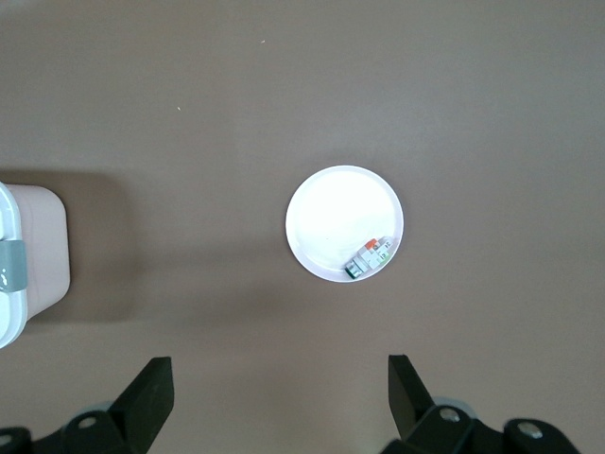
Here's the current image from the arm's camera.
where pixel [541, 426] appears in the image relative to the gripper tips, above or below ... below
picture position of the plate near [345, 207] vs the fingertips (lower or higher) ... higher
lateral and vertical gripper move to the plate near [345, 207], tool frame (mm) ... right: 79, up: 44
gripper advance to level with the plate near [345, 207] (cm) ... 42.7
